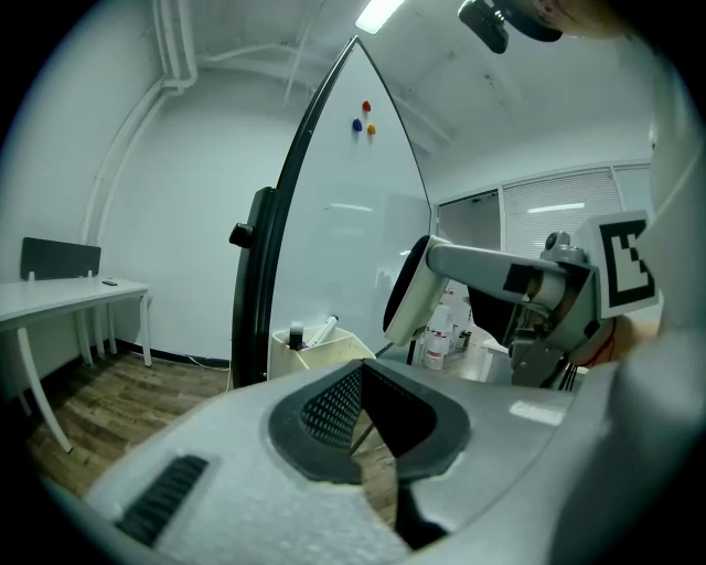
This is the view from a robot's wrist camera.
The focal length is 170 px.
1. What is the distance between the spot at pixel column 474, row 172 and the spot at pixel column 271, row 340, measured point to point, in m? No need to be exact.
Around 2.76 m
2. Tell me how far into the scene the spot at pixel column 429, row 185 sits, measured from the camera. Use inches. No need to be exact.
Around 95 in
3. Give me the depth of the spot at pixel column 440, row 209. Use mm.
Around 2296 mm
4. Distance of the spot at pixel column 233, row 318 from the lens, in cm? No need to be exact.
Around 16 cm
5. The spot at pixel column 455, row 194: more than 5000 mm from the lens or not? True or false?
False
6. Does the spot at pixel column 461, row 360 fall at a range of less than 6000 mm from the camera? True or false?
True
